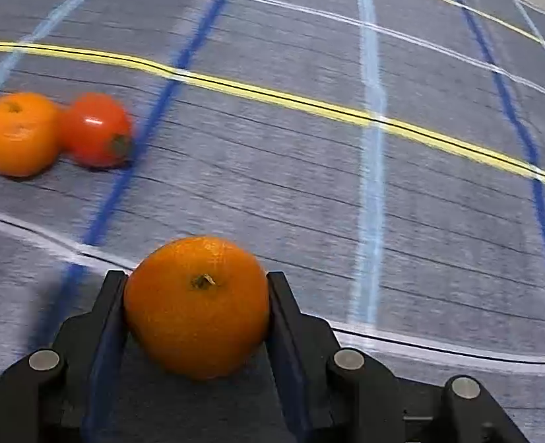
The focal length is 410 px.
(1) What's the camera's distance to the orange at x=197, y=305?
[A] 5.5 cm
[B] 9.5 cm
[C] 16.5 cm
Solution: B
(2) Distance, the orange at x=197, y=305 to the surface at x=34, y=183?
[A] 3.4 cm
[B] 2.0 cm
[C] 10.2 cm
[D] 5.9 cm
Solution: C
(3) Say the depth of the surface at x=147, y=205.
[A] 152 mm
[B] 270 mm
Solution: A
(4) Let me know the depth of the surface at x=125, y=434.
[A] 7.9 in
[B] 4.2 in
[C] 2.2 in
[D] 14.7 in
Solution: B
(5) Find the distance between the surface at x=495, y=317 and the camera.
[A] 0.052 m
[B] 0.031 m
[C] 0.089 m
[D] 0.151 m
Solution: D
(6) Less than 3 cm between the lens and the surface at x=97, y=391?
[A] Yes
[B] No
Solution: B
